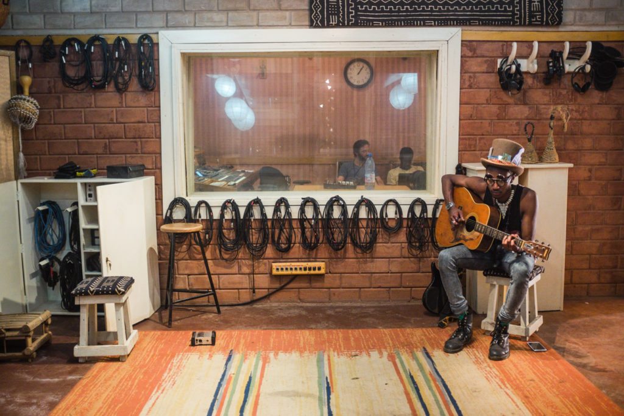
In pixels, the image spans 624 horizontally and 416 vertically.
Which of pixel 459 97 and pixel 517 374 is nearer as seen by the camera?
pixel 517 374

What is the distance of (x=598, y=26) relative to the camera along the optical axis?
5875 millimetres

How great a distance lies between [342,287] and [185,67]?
8.32 feet

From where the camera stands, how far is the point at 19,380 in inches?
173

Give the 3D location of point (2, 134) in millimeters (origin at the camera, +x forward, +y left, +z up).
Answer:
(5609, 2701, 639)

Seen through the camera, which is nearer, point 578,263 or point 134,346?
point 134,346

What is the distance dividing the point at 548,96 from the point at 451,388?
3081 mm

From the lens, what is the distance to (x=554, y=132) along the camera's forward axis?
594 centimetres

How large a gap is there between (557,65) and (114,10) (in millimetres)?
4017

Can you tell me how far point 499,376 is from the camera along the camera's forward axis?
436 cm

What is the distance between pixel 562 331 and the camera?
5250mm

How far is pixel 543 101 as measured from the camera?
591 cm

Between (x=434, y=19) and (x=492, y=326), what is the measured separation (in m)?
2.75

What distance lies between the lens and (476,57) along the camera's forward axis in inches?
230

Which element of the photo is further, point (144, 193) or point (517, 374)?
point (144, 193)

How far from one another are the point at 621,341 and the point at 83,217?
4.44 m

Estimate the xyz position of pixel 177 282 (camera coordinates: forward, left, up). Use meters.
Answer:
(6.05, 1.27, -0.70)

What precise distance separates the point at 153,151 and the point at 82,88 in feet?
2.83

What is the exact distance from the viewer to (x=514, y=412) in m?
3.82

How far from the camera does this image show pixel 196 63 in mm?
6020

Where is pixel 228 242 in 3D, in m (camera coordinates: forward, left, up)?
(6.00, 0.78, -0.32)
